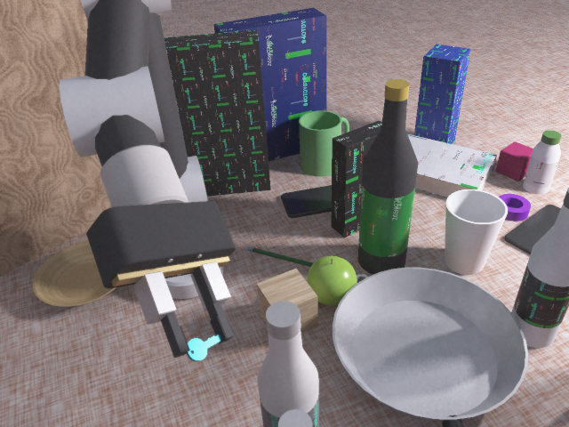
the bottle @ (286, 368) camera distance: 46.2 cm.
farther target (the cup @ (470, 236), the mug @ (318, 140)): The mug.
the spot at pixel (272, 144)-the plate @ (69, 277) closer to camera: The plate @ (69, 277).
